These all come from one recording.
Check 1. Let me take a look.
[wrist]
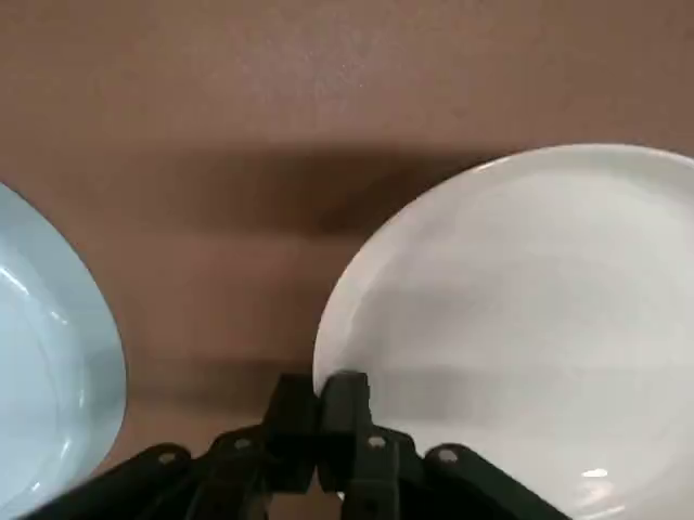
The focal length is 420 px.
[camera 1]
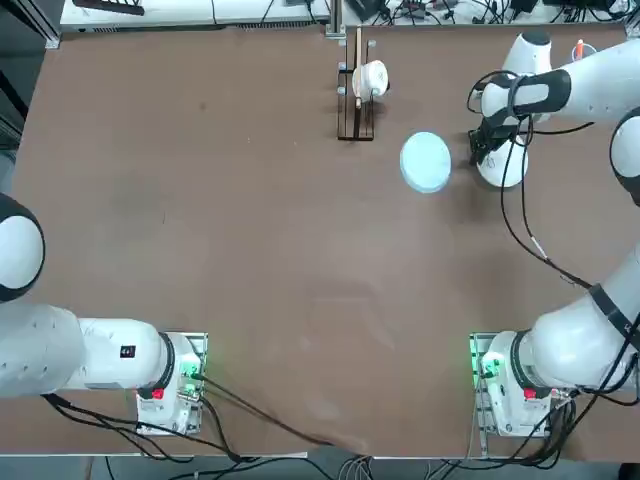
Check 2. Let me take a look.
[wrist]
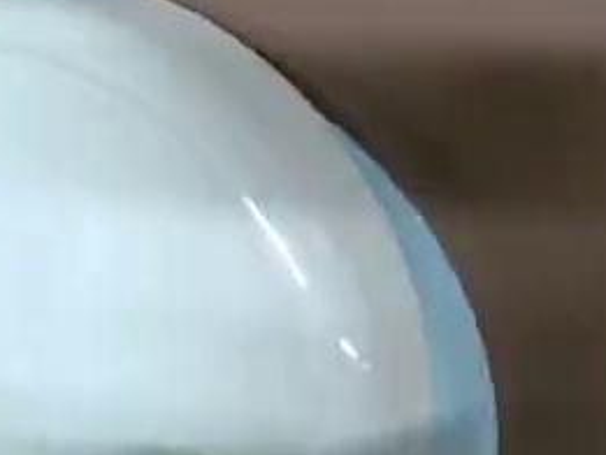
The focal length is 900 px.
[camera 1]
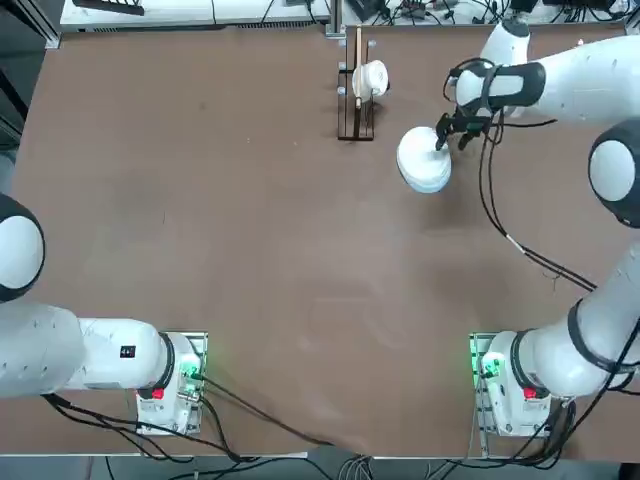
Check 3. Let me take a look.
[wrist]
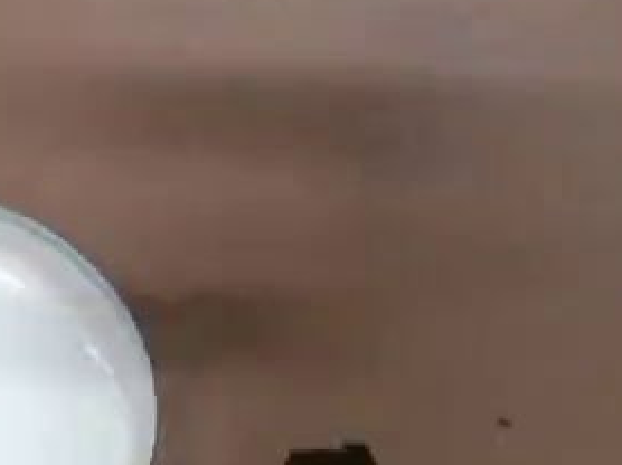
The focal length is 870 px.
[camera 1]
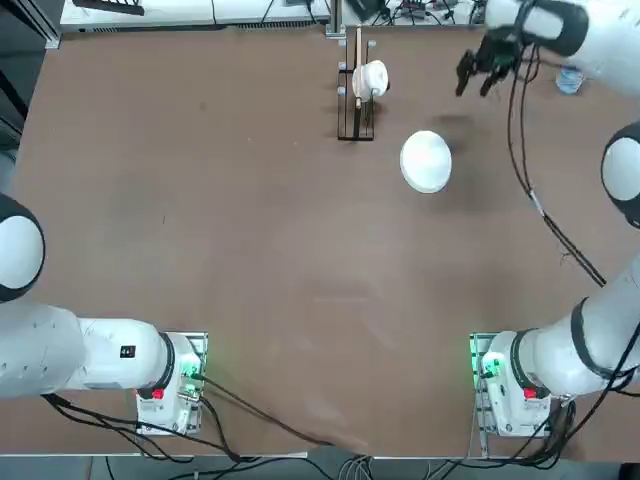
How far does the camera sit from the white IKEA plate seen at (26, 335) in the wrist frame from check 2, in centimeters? 17.4
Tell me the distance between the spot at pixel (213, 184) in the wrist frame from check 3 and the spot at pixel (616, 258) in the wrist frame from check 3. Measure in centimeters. 15.4
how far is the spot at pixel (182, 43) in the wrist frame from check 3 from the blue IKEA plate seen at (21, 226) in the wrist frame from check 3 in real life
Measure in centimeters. 9.5
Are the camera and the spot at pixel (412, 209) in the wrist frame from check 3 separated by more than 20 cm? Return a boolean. True
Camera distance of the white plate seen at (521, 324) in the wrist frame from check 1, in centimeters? 16.0
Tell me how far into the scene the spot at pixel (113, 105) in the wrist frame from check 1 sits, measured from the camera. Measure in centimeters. 14.5
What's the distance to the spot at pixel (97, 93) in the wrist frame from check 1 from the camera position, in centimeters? 14.4
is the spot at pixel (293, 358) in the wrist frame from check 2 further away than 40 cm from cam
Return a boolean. False
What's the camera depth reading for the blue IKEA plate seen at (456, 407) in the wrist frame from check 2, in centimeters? 18.2
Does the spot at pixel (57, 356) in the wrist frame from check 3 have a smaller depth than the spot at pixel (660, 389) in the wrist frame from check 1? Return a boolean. False
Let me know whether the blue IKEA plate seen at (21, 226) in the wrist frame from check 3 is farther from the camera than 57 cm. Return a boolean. False
